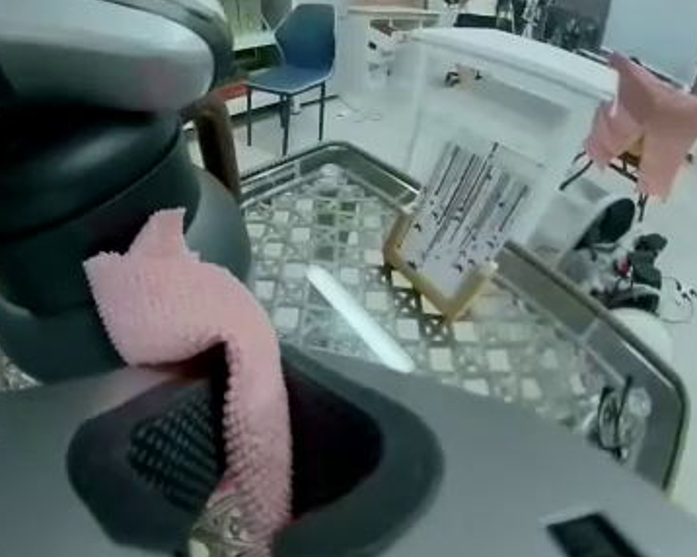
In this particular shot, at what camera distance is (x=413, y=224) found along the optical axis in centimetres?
29.8

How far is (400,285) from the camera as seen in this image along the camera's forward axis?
32.4cm

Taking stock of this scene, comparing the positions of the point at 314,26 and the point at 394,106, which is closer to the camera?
the point at 314,26

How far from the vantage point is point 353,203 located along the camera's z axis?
0.394 metres

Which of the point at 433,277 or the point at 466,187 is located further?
the point at 433,277

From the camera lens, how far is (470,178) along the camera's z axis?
24.1 centimetres

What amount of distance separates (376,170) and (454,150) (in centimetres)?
21.0

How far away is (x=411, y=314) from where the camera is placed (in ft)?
1.003

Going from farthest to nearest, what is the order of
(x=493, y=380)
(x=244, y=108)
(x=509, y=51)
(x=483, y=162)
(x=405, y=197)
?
1. (x=244, y=108)
2. (x=509, y=51)
3. (x=405, y=197)
4. (x=493, y=380)
5. (x=483, y=162)

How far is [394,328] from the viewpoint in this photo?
0.294 meters

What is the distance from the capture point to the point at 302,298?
0.298 meters

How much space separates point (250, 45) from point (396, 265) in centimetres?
186.5

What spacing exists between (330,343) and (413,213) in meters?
0.146

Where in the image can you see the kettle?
(53,197)

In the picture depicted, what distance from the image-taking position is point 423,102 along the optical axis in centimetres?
88.6

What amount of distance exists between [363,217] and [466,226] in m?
0.152

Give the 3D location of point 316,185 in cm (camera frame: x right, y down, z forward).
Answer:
(-4.3, -13.1, 40.7)

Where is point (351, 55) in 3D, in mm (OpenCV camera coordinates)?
(134, -1937, 2166)
